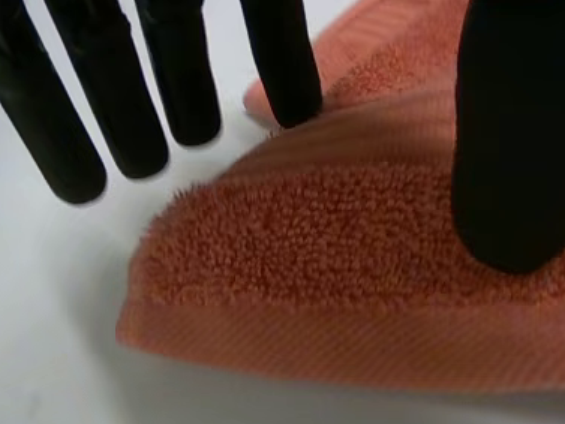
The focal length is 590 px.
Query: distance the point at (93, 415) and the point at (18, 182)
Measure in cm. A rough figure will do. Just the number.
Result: 13
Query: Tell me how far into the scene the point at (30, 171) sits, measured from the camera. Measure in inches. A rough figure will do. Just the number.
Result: 10
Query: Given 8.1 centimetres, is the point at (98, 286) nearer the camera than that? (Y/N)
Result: N
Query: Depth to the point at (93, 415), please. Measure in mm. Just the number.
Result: 147
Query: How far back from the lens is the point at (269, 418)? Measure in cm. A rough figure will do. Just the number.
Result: 13
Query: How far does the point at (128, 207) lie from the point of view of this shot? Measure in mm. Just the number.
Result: 204
